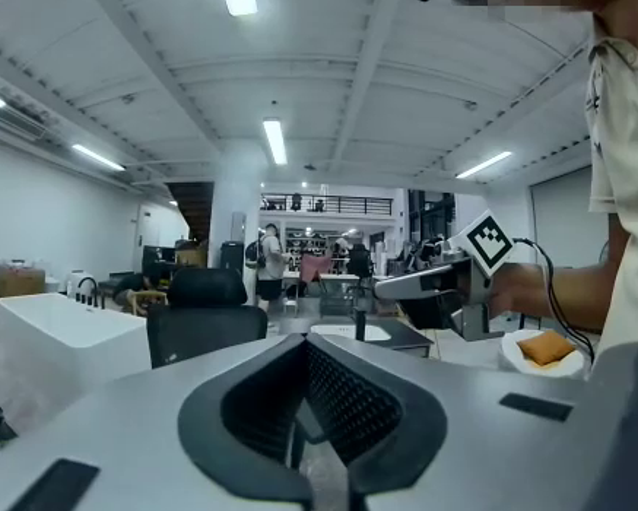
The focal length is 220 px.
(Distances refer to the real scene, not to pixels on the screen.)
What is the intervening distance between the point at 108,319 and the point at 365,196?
5321 millimetres

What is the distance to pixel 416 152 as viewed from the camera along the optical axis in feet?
10.996

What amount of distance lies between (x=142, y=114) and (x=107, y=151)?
1.498 metres

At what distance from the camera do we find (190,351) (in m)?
0.827

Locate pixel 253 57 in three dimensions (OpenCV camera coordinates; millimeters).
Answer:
(-564, -1759, 1452)

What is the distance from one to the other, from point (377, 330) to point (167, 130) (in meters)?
3.700

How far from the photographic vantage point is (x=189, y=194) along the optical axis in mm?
4620

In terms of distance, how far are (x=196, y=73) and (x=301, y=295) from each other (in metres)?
4.112

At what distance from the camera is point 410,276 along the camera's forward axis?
0.267m

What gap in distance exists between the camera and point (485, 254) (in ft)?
0.781

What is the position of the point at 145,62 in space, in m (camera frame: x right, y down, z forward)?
(-1.460, -1.604, 1.104)

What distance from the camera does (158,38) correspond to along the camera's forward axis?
1030 mm

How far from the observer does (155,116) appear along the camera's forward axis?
2135 mm

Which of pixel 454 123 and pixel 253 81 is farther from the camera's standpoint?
pixel 454 123

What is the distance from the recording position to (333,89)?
6.373ft

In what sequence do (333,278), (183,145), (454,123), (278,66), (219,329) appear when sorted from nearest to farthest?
(219,329), (278,66), (454,123), (183,145), (333,278)

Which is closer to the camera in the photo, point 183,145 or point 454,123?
point 454,123
